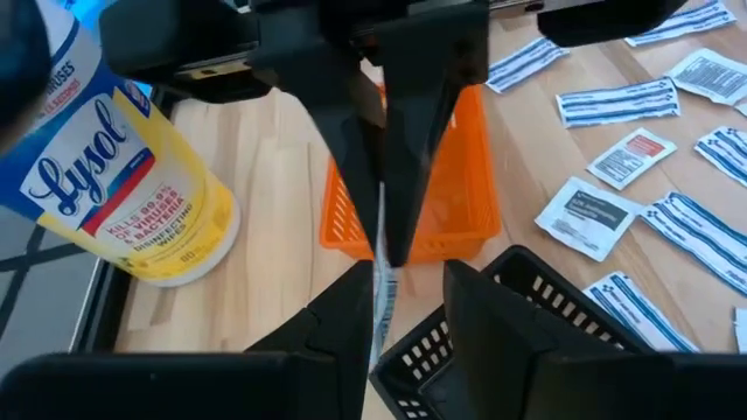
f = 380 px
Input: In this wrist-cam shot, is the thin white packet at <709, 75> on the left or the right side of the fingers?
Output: From what I can see, right.
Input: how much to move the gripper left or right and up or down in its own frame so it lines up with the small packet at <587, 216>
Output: In the gripper's own frame, pointing the fingers straight at the small packet at <587, 216> calls for a shift of 14 cm to the right and 4 cm down.
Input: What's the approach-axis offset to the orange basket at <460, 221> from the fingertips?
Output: 18 cm ahead.
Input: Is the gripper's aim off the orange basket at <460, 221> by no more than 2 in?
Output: Nope.
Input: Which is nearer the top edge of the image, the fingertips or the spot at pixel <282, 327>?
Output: The fingertips are closer to the top edge than the spot at pixel <282, 327>.
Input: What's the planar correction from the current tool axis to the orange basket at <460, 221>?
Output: Move 5 cm to the right and 5 cm down.
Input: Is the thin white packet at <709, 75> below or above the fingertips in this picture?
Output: In the picture, the thin white packet at <709, 75> is above the fingertips.
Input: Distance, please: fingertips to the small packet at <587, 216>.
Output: My estimate: 22 cm.
